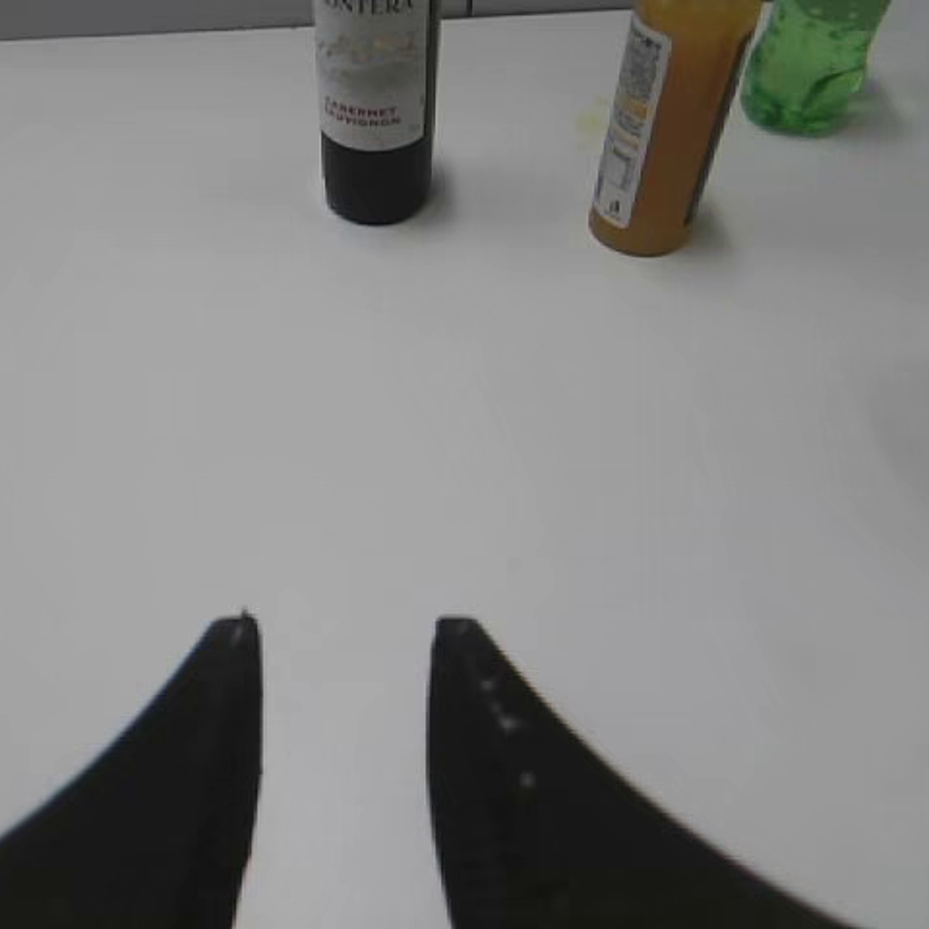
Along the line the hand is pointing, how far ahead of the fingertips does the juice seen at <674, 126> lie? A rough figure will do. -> approximately 36 centimetres
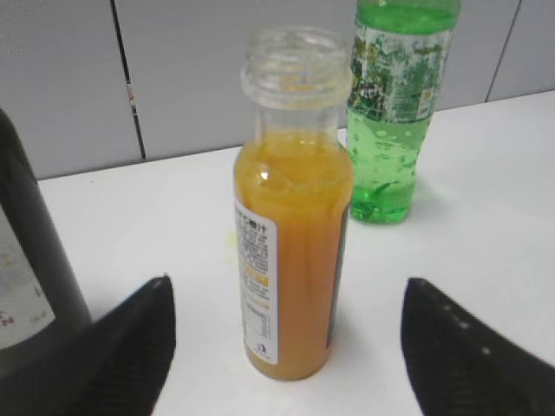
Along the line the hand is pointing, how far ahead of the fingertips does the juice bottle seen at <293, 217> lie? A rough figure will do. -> approximately 5 centimetres
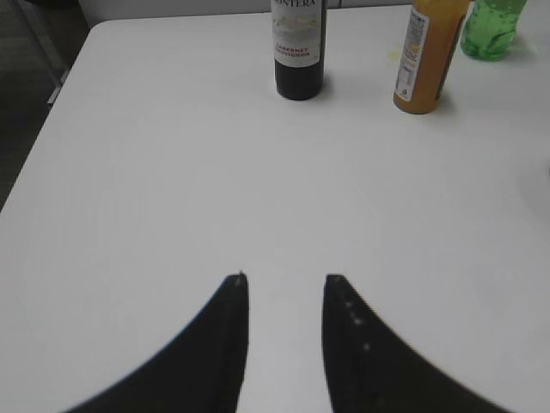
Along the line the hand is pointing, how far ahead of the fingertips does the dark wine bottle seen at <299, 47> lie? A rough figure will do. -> approximately 39 centimetres
